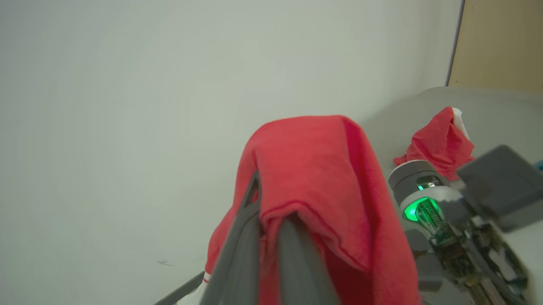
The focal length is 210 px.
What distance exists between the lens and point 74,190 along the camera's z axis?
0.39 metres

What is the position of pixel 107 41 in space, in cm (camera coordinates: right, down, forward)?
(-29.4, -19.1, 34.6)

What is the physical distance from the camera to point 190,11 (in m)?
0.41

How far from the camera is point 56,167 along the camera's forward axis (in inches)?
14.35

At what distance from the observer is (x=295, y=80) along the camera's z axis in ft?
2.16

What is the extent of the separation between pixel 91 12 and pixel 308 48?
538mm

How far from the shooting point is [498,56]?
1.11 m

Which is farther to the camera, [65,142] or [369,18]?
[369,18]

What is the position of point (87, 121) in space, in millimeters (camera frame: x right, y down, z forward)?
(-353, -53, 374)

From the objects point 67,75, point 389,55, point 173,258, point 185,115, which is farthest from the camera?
point 389,55

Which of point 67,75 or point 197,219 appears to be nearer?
point 67,75

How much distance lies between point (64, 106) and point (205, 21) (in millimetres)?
313

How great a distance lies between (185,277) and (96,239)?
302 mm

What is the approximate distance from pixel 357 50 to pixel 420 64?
2.192 feet

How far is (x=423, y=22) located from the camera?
104.9cm

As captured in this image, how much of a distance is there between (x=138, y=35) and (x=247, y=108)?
30.0 centimetres

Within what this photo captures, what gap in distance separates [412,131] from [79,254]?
3.086ft

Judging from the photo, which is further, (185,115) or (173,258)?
(173,258)

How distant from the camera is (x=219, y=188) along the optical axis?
2.013 feet

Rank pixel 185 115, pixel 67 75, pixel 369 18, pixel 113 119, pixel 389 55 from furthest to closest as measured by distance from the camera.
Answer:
pixel 389 55, pixel 369 18, pixel 185 115, pixel 113 119, pixel 67 75

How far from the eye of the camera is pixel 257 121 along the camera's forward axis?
0.62 m

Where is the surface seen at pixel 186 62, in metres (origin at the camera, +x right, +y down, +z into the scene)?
(-0.190, -0.191, 0.448)

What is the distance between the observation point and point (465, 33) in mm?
1189
